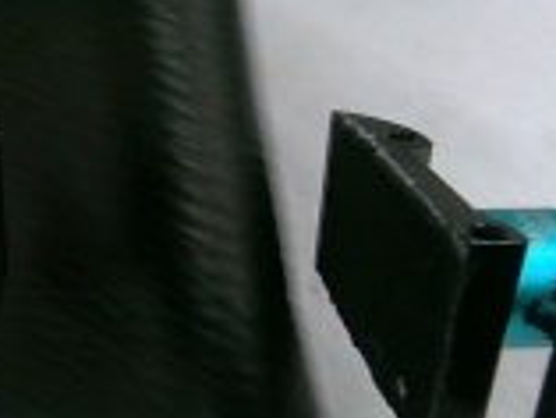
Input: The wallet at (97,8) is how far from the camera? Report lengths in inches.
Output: 4.4 in
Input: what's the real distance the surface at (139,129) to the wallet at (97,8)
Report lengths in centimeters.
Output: 2.0 cm
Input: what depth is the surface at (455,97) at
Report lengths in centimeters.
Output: 17.0 cm
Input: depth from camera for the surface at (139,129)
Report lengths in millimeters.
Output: 108 mm
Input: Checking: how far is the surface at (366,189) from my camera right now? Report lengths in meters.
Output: 0.099 m
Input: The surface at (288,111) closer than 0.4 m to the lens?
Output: yes
